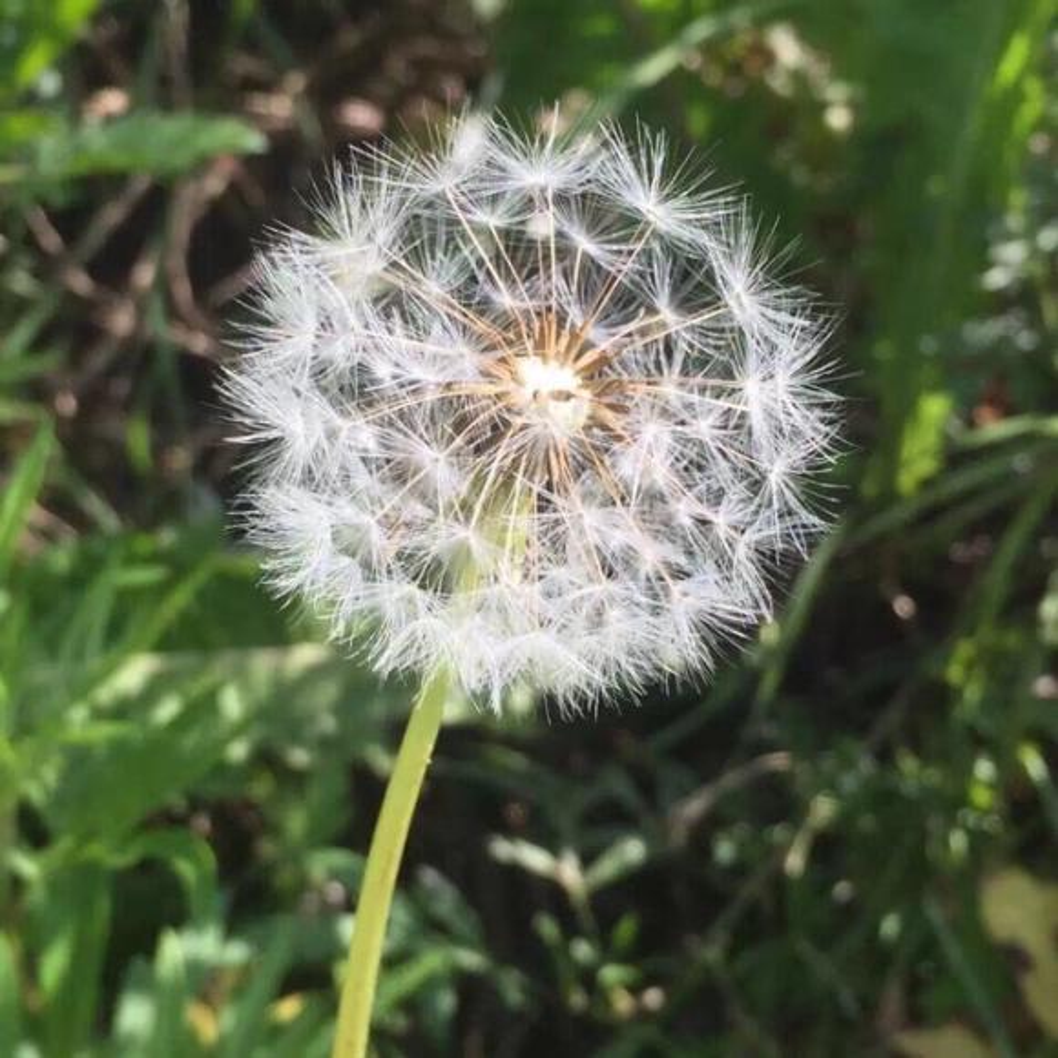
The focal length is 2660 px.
<question>What is the distance between the camera and the dandelion crown, in centimeters?</question>
<answer>19.6</answer>
<question>The seed head center @ (551, 393) and the green leaf @ (143, 146): distance, in centimeters?</question>
<answer>13.7</answer>
<question>Depth-wise, the spot at (1044, 905) or the seed head center: which comes first?</question>
<answer>seed head center</answer>
